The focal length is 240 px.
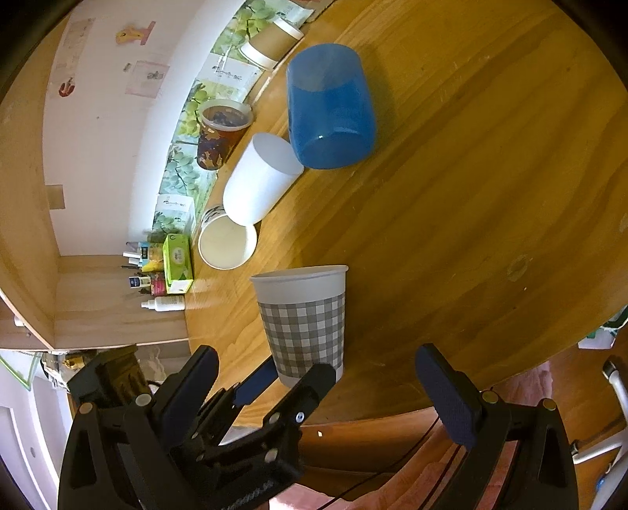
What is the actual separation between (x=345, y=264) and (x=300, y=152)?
91mm

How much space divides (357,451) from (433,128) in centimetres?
141.8

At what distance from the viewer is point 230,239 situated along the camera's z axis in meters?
0.279

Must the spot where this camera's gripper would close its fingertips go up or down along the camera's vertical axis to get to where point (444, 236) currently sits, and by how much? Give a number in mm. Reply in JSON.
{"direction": "up", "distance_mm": 60}

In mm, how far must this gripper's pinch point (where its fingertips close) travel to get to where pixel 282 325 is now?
32

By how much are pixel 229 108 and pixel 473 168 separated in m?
0.354

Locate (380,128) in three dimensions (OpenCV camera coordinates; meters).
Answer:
(0.048, -0.113, 0.157)

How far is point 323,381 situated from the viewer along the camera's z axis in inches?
5.29

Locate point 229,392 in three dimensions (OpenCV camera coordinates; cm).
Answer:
(-7.5, 9.8, 18.0)

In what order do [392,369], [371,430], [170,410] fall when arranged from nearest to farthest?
[170,410], [392,369], [371,430]

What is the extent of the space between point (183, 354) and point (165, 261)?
1.017 feet

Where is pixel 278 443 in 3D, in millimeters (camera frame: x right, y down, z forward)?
(-19, 80, 96)

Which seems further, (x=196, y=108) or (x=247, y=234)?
(x=196, y=108)

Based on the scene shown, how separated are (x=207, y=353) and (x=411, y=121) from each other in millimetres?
189

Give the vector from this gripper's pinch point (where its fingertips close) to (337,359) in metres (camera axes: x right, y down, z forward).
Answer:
(0.013, 0.022, 0.036)

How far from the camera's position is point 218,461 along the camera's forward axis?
98 mm

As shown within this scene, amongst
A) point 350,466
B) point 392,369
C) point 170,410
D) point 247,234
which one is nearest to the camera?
point 170,410

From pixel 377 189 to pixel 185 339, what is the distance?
2.134 ft

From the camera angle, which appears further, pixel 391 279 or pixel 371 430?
pixel 371 430

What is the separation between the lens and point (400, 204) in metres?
0.151

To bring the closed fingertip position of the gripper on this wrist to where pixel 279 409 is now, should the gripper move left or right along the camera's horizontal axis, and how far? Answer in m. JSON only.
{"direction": "left", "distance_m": 0.022}

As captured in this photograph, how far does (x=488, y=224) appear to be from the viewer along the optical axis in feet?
0.358

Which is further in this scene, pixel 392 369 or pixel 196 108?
pixel 196 108

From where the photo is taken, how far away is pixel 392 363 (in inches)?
6.20

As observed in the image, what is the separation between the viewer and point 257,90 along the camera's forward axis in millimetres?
309

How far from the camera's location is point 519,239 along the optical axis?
96 millimetres

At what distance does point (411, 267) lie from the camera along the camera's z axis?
0.147m
